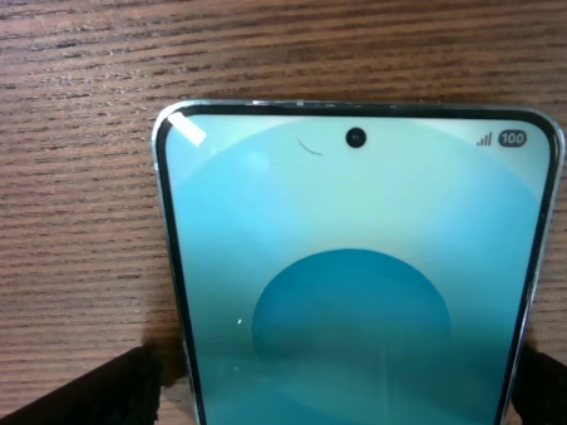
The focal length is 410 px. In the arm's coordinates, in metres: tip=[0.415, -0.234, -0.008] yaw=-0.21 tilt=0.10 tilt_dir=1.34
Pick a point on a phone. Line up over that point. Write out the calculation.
Phone: at (356, 212)
Spot straight below the gripper: (340, 370)
Error right in the image ≈ 0.002 m
Error up in the image ≈ 0.041 m
Image right, in the arm's axes = (cos(yaw), sin(yaw)) = (cos(-0.21), sin(-0.21)) = (0.978, -0.208)
Image up, in the arm's axes = (-sin(yaw), cos(yaw)) = (0.208, 0.978)
Move = error right · image right + error up · image up = 0.002 · (0.978, -0.208) + 0.041 · (0.208, 0.978) = (0.010, 0.040) m
New position = tip + move = (0.415, -0.234) + (0.010, 0.040) = (0.425, -0.194) m
Length of the move = √(0.010² + 0.040²) = 0.041 m
Lined up before the move (within 0.02 m)? 0.041 ≥ 0.02, so no
